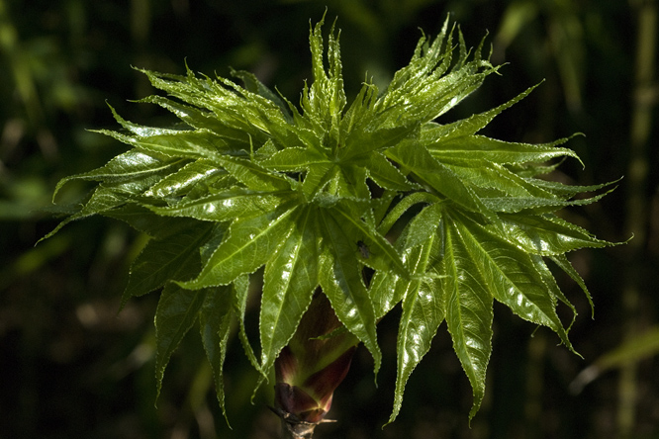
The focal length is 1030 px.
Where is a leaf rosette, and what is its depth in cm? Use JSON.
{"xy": [341, 211], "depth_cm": 35.8}
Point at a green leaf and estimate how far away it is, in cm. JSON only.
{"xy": [468, 302], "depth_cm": 37.5}
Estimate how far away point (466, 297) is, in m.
0.38
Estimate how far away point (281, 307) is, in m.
0.36
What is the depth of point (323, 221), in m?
0.37
